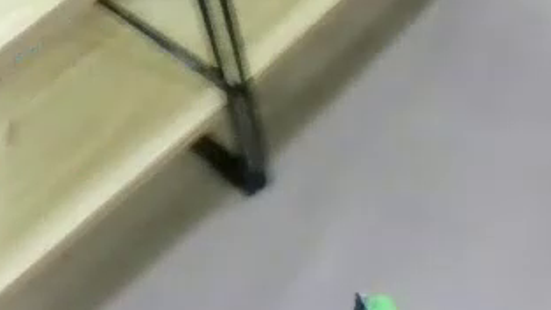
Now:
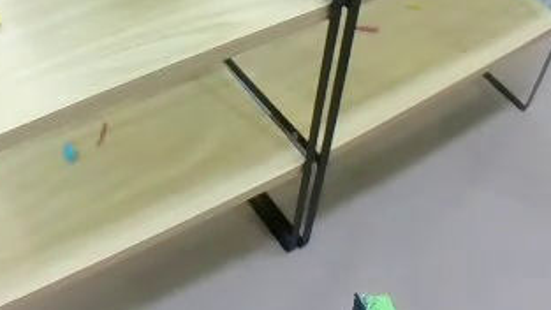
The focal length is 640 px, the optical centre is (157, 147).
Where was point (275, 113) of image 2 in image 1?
[186, 56]
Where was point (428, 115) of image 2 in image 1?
[374, 9]
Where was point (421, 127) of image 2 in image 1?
[369, 24]
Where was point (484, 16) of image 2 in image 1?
out of view
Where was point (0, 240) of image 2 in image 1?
out of view
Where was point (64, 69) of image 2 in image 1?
out of view
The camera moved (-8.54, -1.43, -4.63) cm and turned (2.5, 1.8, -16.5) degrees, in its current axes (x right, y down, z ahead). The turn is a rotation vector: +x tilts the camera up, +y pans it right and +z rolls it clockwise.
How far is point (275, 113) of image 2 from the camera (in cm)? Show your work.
Match in image 1: (186, 56)
Lens distortion: small
Corrected for the turn = (186, 56) rotated by (-2.5, -1.8, 16.5) degrees = (187, 93)
Parallax in x = 187 − 275 = -88 px
Pixels from centre = 187 − 157 = 30 px
Depth = (focal length × move right − pixels from centre × move ahead) / parallax = (640 × (-8.54) − 30 × (-4.63)) / (-88) = (-5465.6 − (-138.9)) / (-88) = -5326.7 / (-88) = 60.5 cm
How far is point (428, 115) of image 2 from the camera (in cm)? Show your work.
Match in image 1: (374, 9)
Lens distortion: too large to triangulate
Estimated depth ≈ 78.7 cm
